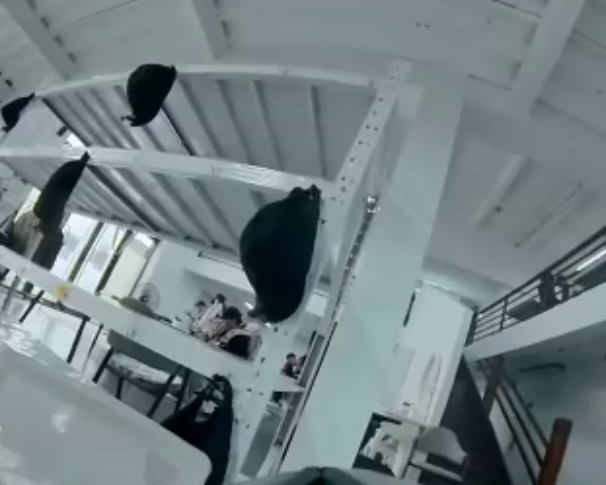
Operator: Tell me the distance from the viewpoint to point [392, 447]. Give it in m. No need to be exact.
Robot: About 2.32 meters.
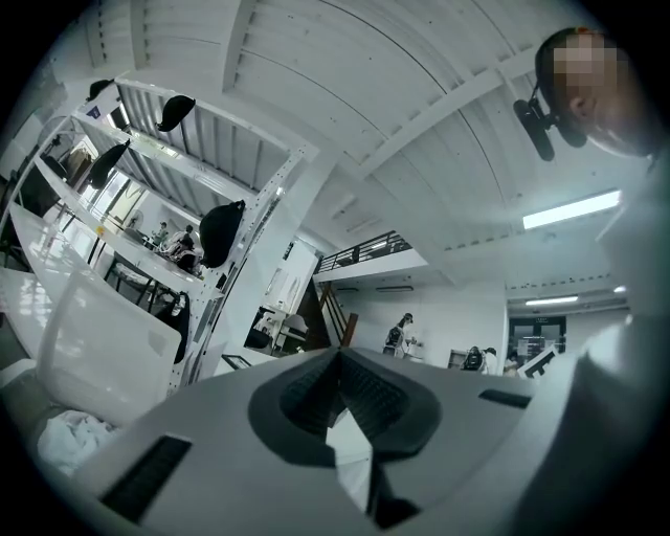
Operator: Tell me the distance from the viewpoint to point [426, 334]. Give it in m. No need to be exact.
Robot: About 3.11 meters.
